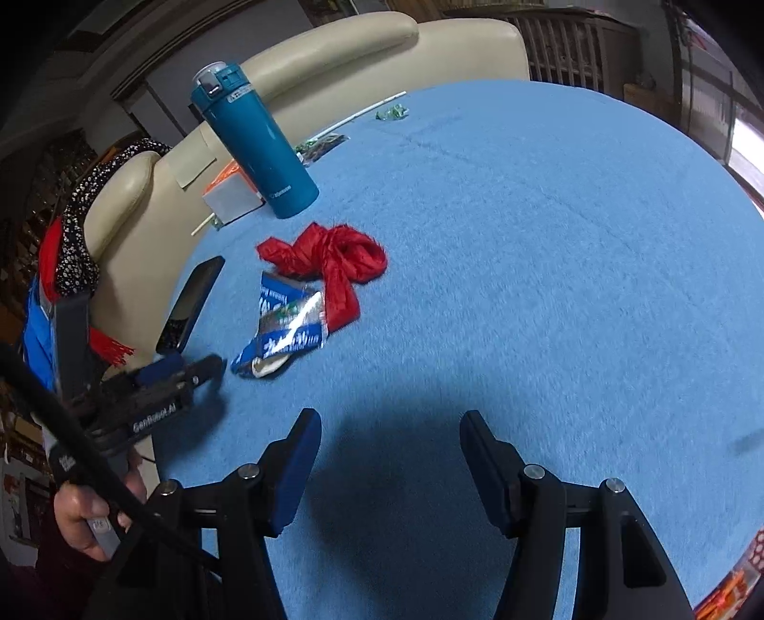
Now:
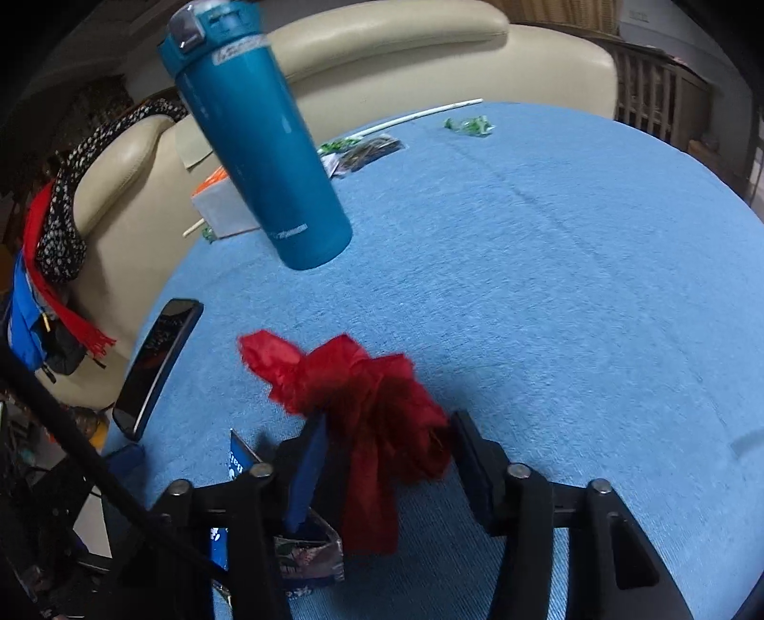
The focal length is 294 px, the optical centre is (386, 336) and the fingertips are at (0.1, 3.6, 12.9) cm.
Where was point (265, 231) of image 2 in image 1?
[264, 198]
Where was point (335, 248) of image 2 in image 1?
[310, 199]
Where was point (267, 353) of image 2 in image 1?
[274, 248]
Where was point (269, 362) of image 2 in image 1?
[275, 250]
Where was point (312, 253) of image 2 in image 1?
[296, 203]
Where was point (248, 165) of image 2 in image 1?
[254, 160]
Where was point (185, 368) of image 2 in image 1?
[218, 290]
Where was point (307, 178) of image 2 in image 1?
[287, 162]
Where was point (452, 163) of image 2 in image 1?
[379, 139]
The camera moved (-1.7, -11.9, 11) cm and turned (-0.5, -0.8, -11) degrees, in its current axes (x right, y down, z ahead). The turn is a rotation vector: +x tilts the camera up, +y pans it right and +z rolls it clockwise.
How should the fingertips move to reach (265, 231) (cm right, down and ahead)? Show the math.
In image 1: (264, 198)
Lens distortion: too large to triangulate
Depth by eye ~ 19.7 cm
Right of the camera ~ -9.1 cm
Down from the camera ~ -7.9 cm
Offset = (right, down, depth) - fingertips = (-9.1, -7.9, 19.7) - (0.1, 3.6, 12.9) = (-9.2, -11.5, 6.8) cm
Between the fingers? no
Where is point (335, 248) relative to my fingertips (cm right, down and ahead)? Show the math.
In image 1: (310, 199)
Lens distortion: too large to triangulate
Depth by eye ~ 21.2 cm
Right of the camera ~ -3.8 cm
Down from the camera ~ -6.6 cm
Offset = (right, down, depth) - fingertips = (-3.8, -6.6, 21.2) - (0.1, 3.6, 12.9) = (-3.9, -10.2, 8.3) cm
Between the fingers? no
